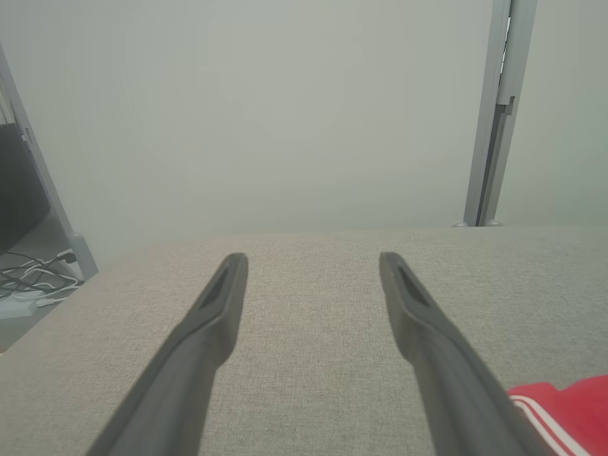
farther one between the point at (332, 430) and the point at (175, 255):
point at (175, 255)
Distance (the point at (206, 103), the point at (556, 90)) (mm):
663
the point at (552, 39) depth (mm):
534
the point at (302, 42) camera distance (mm):
583
estimated 3D distance, the point at (302, 42) to the point at (175, 255) (mm):
427
distance from camera to the point at (206, 103) (mm):
653
the point at (556, 90) z-depth (mm):
573
